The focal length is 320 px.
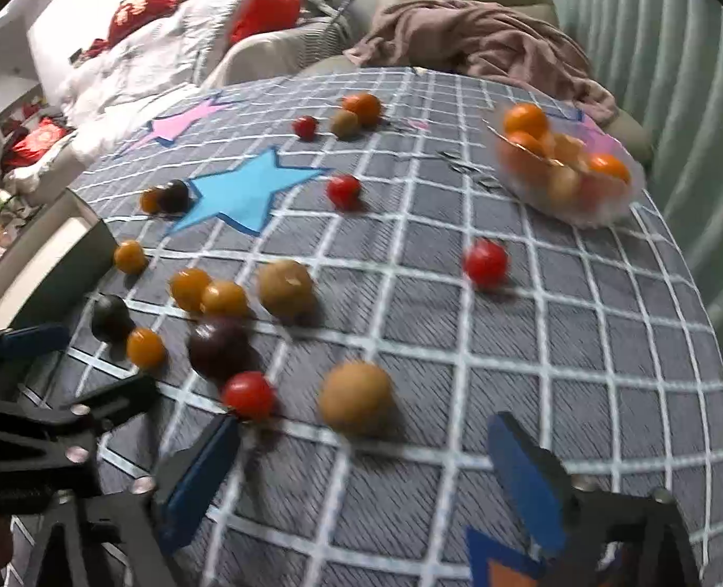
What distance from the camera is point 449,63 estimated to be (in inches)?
26.97

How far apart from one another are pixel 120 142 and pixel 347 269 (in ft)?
1.77

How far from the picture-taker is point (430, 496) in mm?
95

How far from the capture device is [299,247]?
0.18 metres

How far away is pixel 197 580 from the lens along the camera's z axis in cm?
7.3

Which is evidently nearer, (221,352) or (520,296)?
(221,352)

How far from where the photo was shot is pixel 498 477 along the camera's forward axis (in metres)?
0.10

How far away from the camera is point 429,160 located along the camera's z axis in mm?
232

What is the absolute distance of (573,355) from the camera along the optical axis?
0.412 feet

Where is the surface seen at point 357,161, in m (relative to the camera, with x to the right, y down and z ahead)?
(-0.003, -0.103, 0.236)

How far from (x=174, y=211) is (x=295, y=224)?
0.11m

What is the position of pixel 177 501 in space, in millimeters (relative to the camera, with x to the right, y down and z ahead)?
(-46, 49, 57)

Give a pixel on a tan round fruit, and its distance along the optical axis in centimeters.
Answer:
[355, 398], 10.1 centimeters

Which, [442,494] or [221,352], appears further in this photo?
[221,352]

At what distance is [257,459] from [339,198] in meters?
0.15

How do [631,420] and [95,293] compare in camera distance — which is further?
[95,293]

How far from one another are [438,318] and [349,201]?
9.2 centimetres

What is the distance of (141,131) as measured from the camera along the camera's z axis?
0.41 metres
